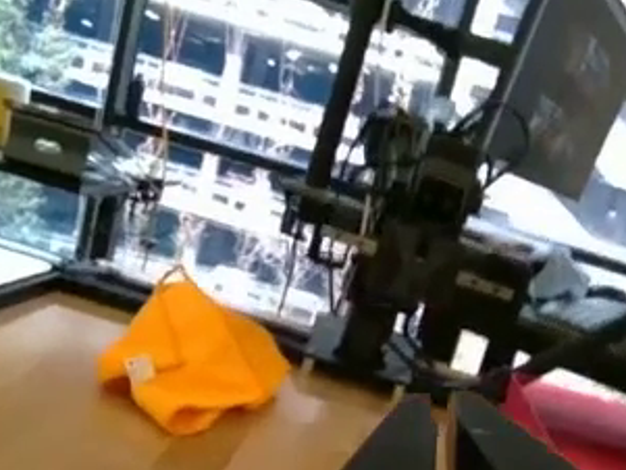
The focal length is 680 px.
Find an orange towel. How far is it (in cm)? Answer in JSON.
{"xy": [194, 356], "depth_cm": 58.6}
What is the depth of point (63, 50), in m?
2.898
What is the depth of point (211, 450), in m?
0.530
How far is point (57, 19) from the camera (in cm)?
287.1
